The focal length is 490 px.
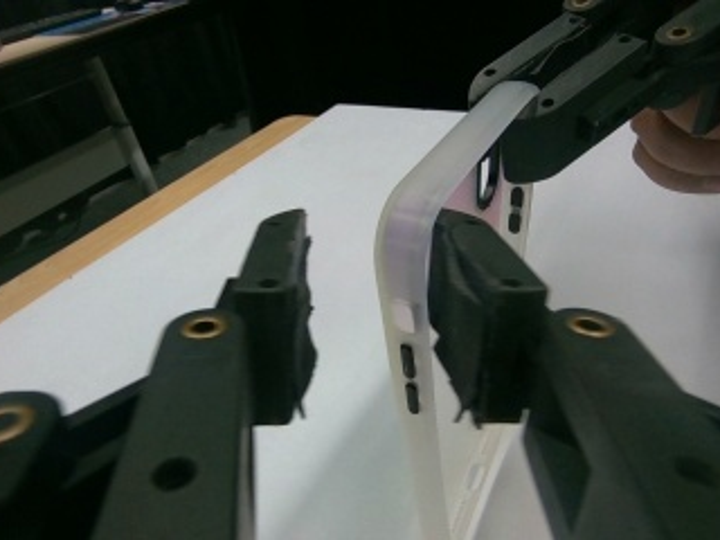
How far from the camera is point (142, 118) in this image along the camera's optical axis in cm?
210.5

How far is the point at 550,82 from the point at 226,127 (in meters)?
2.526

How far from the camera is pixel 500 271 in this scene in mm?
83

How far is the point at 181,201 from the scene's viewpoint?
521 mm

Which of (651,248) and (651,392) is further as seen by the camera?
(651,248)

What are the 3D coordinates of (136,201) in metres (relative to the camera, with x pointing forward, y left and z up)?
(1.979, 0.930, 0.285)

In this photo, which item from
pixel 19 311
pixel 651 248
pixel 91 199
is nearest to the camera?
pixel 651 248

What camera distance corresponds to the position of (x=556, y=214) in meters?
0.374

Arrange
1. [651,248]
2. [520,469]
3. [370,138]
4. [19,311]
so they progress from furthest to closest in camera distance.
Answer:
[370,138] → [19,311] → [651,248] → [520,469]

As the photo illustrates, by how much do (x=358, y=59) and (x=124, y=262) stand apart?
44.19 inches

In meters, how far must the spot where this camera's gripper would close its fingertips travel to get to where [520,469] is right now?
0.152

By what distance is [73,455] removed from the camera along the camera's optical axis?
0.211 ft

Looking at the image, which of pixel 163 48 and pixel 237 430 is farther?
pixel 163 48

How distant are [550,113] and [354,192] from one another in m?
0.324

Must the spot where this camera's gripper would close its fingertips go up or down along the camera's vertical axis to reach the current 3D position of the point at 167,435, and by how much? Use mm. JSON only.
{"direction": "down", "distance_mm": 17}

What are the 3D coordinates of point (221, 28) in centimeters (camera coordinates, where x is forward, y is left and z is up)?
(230.6, 66.6, 116.3)

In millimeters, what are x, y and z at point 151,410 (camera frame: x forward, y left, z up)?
(60, 26, -18)

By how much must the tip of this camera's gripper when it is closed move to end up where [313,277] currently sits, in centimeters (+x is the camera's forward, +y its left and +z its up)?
(24.1, 3.8, -0.4)

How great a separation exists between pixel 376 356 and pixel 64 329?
234mm

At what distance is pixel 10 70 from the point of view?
92.8cm

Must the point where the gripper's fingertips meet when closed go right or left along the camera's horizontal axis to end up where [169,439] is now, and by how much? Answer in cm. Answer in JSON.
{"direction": "left", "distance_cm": 2.7}

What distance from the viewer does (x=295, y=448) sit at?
242 mm

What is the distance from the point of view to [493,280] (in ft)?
0.262

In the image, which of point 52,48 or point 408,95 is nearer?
point 52,48

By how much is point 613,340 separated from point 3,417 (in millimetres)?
83

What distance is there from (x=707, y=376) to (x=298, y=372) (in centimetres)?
24.0

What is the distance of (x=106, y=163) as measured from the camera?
166.5 centimetres
